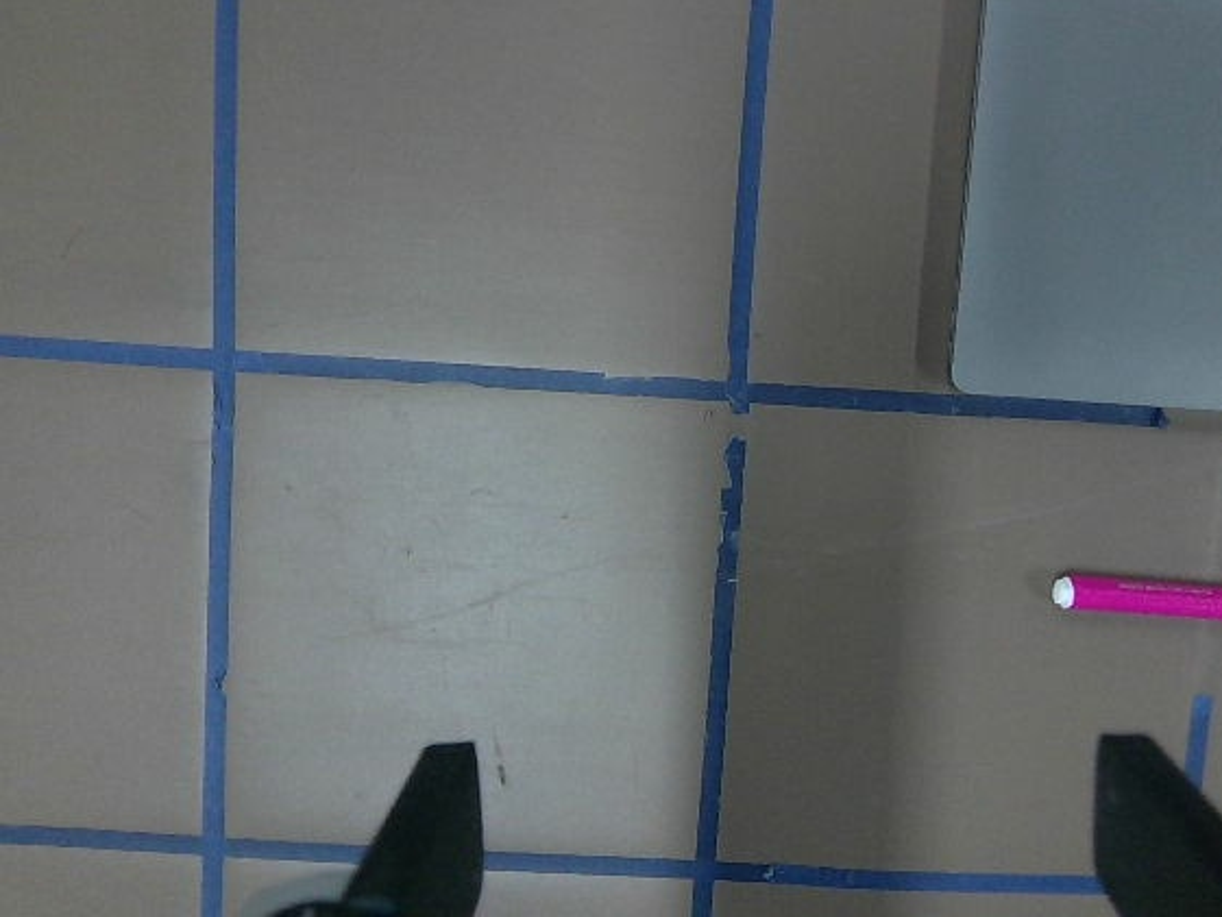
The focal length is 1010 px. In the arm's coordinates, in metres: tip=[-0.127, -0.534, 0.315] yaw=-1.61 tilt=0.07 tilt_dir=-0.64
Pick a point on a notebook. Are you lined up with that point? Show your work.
Notebook: pixel (1179, 210)
Spot straight below the gripper: (709, 480)
Offset right in the picture: about 0.218 m
Offset up in the picture: about 0.123 m
Picture right, in the arm's axes = (cos(yaw), sin(yaw)) = (cos(-1.61), sin(-1.61)) = (-0.039, -0.999)
Picture up, in the arm's axes = (-sin(yaw), cos(yaw)) = (0.999, -0.039)
Move = offset right * picture right + offset up * picture up = 0.218 * (-0.039, -0.999) + 0.123 * (0.999, -0.039) = (0.114, -0.223) m
Goal = tip + move = (-0.127, -0.534) + (0.114, -0.223) = (-0.013, -0.757) m
Length of the move = sqrt(0.114^2 + (-0.223)^2) = 0.250 m
Lined up (within 0.02 m)? 0.250 >= 0.02, so no
